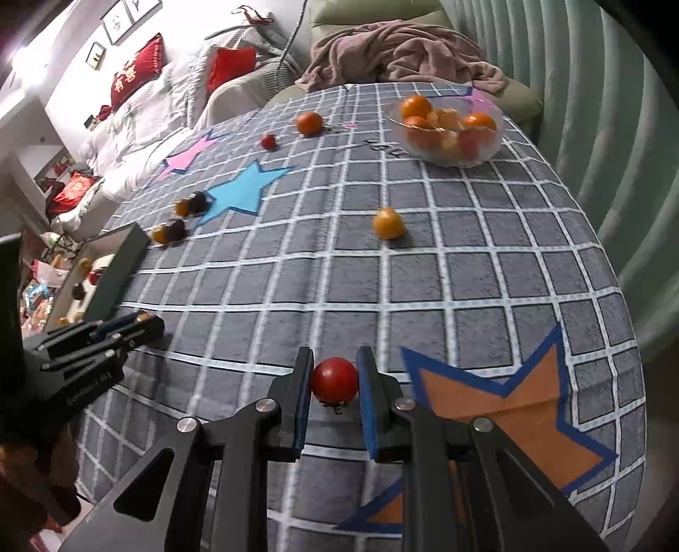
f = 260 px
What distance separates the red cherry tomato @ <335, 378> from the camera? Reply in plain English.
Maybe 99 millimetres.
Is pixel <242, 159> less than 200 millimetres out from the lens?
Nope
What depth would a depth sensor at the camera report for pixel <185, 156>? Reply in plain English.
It's about 464 millimetres away.
Identify whichever of pixel <237, 168> and pixel <319, 247> lies farther from the camera. Reply in plain English.
Pixel <237, 168> is farther.
whether pixel <426, 392> is farther from the viewer than pixel <239, 91>
Nope
Compute the norm of the vector from pixel <319, 247> to the red cherry tomato @ <335, 378>. Reply in plain English.
It's about 116 millimetres.
